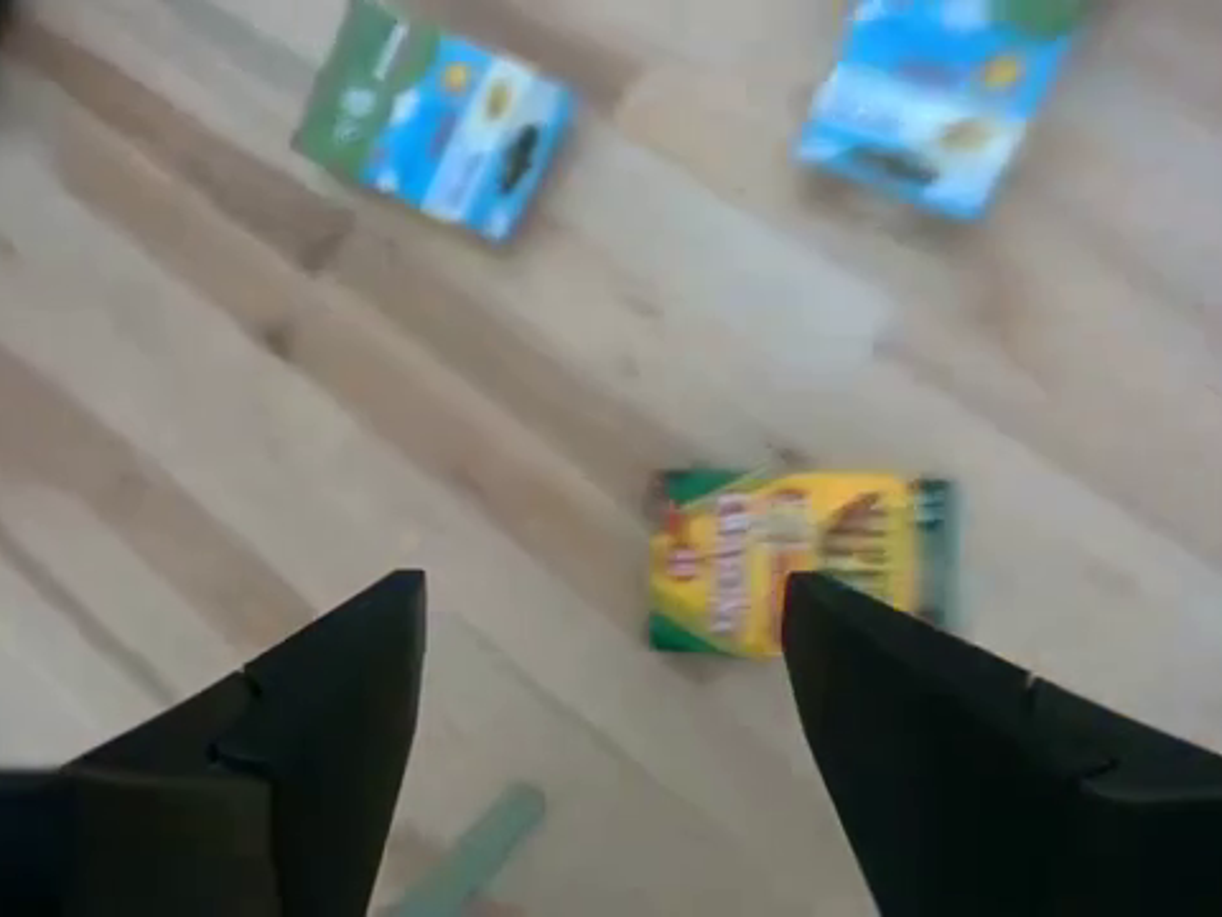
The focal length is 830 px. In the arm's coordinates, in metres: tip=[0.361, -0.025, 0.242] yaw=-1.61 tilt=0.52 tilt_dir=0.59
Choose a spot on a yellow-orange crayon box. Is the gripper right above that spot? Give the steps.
Yellow-orange crayon box: at (749, 526)
Going straight down, the gripper lands at: (739, 538)
Offset right in the image ≈ 0.004 m
Offset up in the image ≈ 0.005 m
Image right, in the arm's axes = (cos(yaw), sin(yaw)) = (cos(-1.61), sin(-1.61)) = (-0.039, -0.999)
Image up, in the arm's axes = (-sin(yaw), cos(yaw)) = (0.999, -0.039)
Move = offset right × image right + offset up × image up = 0.004 × (-0.039, -0.999) + 0.005 × (0.999, -0.039) = (0.005, -0.004) m
New position = tip + move = (0.361, -0.025) + (0.005, -0.004) = (0.366, -0.029) m
Length of the move = √(0.005² + (-0.004)²) = 0.006 m
Lined up (within 0.02 m)? 0.006 < 0.02, so yes
